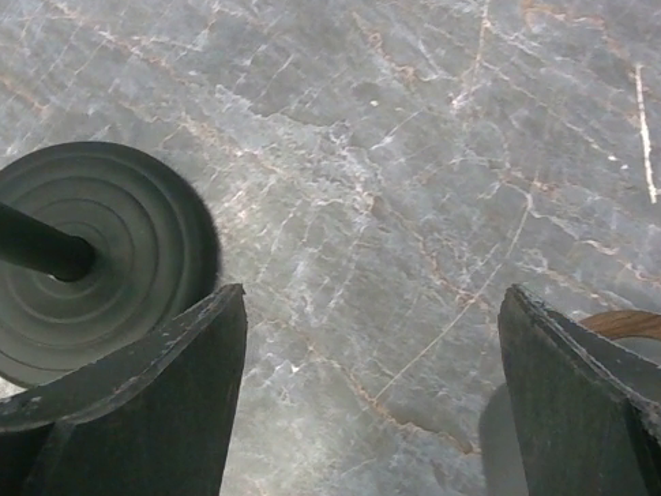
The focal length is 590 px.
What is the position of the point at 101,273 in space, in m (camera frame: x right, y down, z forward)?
(-0.099, 0.011, 0.266)

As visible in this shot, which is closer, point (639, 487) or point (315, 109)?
point (639, 487)

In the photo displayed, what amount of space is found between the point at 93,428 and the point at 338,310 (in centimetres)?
19.7

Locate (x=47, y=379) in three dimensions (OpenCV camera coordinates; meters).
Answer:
(-0.118, 0.055, 0.259)

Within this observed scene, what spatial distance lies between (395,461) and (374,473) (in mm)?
11

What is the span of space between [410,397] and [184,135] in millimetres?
161

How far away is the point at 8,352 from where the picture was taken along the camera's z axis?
0.865 ft

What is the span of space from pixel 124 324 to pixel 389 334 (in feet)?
0.38

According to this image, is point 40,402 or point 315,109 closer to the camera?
point 40,402

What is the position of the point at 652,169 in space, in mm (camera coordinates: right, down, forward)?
(150, -37, 262)

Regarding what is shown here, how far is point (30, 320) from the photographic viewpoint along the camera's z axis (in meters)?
0.27

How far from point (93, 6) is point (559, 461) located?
304 mm

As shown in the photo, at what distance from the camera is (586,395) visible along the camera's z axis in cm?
8.6

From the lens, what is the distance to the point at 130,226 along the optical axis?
0.27m

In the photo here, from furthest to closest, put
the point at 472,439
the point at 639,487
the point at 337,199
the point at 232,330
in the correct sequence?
the point at 337,199 > the point at 472,439 > the point at 232,330 > the point at 639,487

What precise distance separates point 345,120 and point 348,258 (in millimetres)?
66

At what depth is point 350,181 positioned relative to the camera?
10.84 inches

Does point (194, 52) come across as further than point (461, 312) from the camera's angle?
Yes

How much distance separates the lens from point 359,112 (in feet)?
0.92

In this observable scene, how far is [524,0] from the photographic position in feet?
0.93

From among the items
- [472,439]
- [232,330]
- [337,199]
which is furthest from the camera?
[337,199]

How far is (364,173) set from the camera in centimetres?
27.5

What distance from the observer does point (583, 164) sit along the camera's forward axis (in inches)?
10.46
